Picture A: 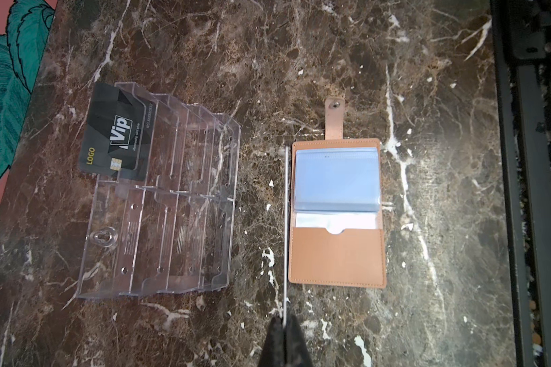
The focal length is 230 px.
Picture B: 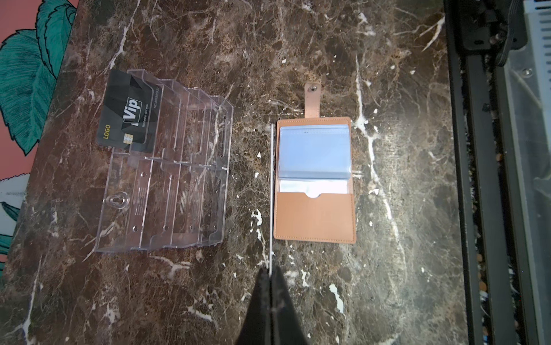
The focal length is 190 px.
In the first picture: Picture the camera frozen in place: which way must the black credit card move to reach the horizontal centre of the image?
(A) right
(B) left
A
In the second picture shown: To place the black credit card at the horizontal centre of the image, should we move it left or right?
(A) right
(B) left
A
